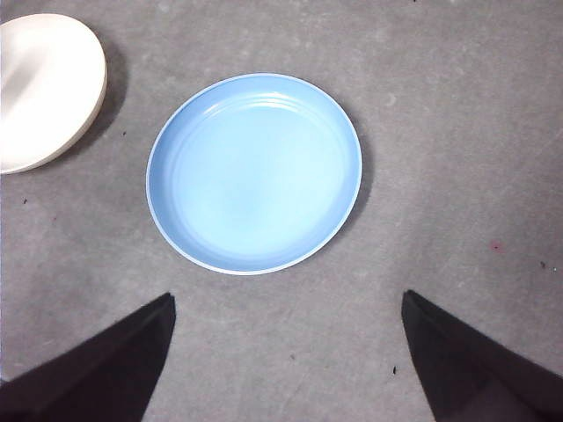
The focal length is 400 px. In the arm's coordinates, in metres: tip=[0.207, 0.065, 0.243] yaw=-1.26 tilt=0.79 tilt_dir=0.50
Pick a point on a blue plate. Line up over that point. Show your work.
Blue plate: pixel (255, 169)
Going straight down, the gripper lands at: (337, 352)
Error right in the picture ≈ -0.071 m
Error up in the picture ≈ 0.165 m
Picture right, in the arm's axes = (cos(yaw), sin(yaw)) = (cos(-1.26), sin(-1.26)) = (0.306, -0.952)
Picture up, in the arm's axes = (-sin(yaw), cos(yaw)) = (0.952, 0.306)
Move = error right × picture right + error up × picture up = -0.071 × (0.306, -0.952) + 0.165 × (0.952, 0.306) = (0.135, 0.118) m
Target = tip + move = (0.207, 0.065) + (0.135, 0.118) = (0.342, 0.183) m
Length of the move = √(0.135² + 0.118²) = 0.179 m
Lined up before the move (within 0.02 m)? 0.179 ≥ 0.02, so no
